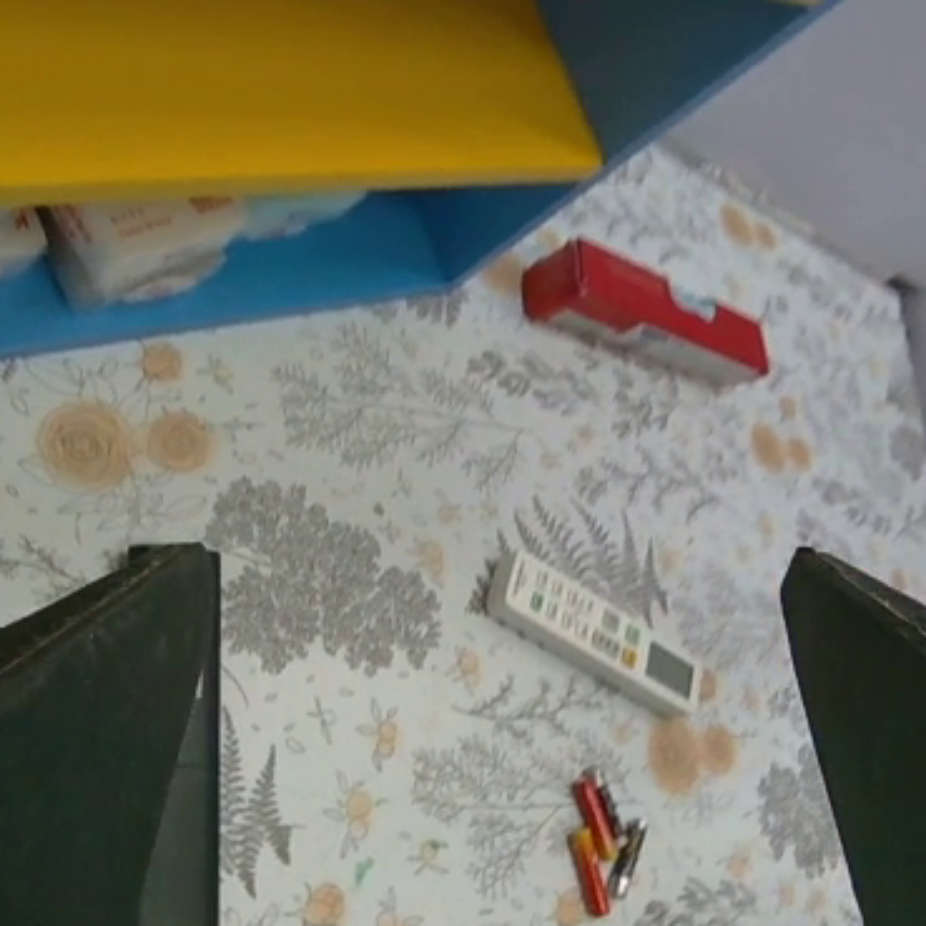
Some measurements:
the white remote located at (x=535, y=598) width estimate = 0.038 m
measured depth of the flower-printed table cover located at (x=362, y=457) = 0.506 m
